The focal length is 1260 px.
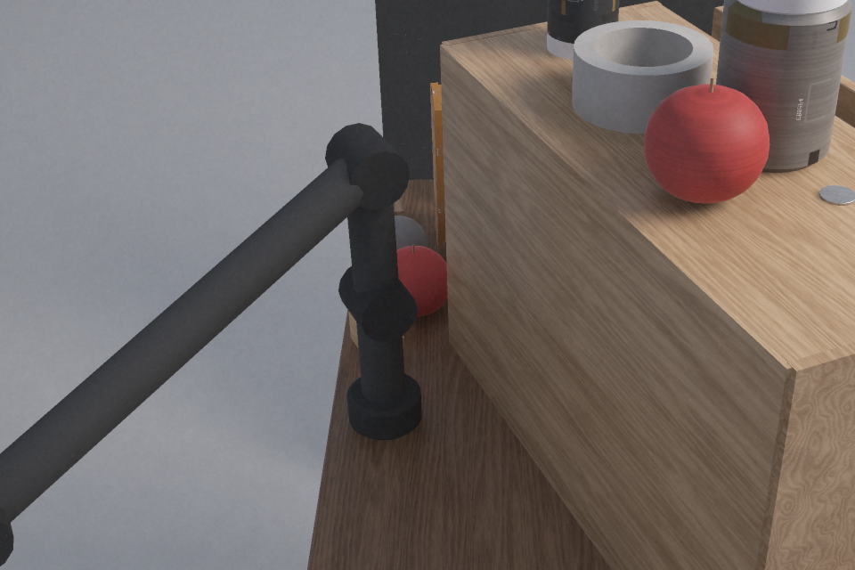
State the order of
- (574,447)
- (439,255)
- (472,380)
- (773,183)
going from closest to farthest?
(773,183), (574,447), (472,380), (439,255)

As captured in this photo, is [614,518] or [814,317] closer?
[814,317]

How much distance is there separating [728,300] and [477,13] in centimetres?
113.9

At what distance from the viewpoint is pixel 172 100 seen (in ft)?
12.955

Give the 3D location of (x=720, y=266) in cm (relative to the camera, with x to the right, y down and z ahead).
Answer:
(18.6, -1.2, 79.8)

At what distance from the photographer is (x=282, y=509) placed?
2.402 m

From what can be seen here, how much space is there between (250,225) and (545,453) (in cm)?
228.0

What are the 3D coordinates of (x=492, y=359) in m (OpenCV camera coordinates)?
(0.060, 0.070, 1.176)

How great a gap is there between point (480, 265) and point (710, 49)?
297 millimetres

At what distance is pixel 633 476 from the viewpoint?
93.9cm

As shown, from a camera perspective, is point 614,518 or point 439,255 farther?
point 439,255

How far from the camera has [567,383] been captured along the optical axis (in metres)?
1.016

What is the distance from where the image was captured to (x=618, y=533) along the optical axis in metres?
0.992

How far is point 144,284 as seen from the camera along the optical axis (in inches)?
121.01

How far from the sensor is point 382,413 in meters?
1.145

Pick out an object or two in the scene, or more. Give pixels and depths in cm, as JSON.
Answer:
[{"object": "coin", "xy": [837, 195], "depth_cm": 86.3}]

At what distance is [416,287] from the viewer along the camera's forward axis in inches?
50.52

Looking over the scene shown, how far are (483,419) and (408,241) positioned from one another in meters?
0.254
